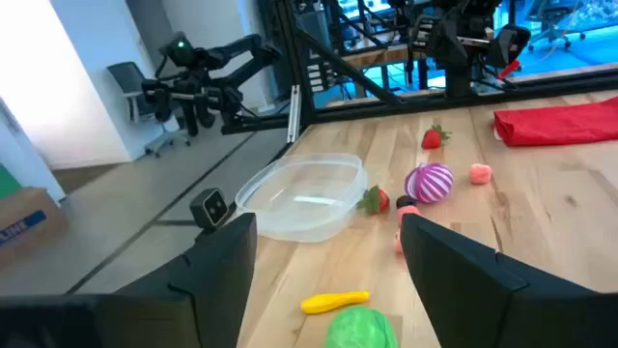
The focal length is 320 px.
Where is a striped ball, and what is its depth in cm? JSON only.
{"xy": [430, 178], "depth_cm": 38.9}
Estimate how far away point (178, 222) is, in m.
2.266
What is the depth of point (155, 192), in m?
2.860
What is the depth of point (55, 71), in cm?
329.4
